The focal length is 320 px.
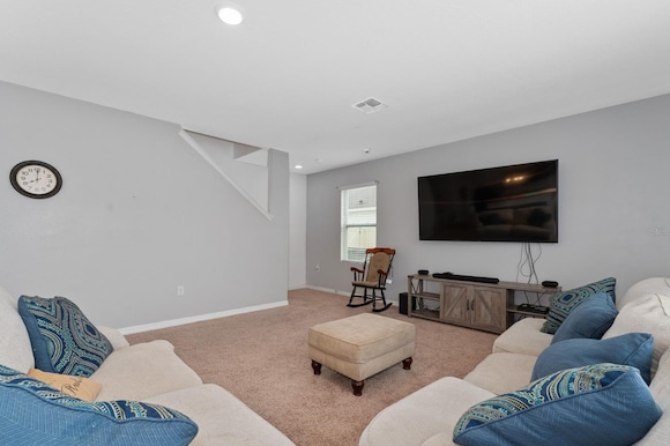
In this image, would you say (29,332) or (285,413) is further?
(285,413)

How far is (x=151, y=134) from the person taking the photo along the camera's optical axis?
381cm

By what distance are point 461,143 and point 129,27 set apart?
161 inches

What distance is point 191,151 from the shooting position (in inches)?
162

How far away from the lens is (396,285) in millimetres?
5412

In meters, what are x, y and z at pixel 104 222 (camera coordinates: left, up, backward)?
(2.56, 0.00, -3.47)

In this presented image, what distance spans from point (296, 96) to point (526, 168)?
9.41ft

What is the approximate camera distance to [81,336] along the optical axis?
5.62 ft

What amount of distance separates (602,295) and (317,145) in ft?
12.4

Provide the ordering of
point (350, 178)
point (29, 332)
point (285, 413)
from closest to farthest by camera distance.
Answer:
point (29, 332) → point (285, 413) → point (350, 178)

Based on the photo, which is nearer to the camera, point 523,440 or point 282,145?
point 523,440

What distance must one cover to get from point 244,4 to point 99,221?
2845 millimetres

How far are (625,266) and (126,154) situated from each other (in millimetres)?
5542

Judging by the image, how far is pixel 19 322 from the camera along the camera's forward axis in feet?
4.65

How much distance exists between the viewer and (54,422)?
1.89 ft

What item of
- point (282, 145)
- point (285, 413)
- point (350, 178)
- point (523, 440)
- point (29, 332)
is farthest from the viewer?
point (350, 178)

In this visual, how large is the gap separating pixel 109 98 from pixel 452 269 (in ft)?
15.5

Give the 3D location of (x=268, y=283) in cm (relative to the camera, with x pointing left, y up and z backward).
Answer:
(105, -96, -499)

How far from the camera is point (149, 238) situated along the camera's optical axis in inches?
149

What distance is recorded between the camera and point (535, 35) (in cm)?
229

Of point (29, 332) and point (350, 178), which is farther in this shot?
point (350, 178)

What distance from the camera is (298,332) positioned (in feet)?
12.4

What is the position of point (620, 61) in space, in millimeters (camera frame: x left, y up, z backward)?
(-2240, 1263, -2660)
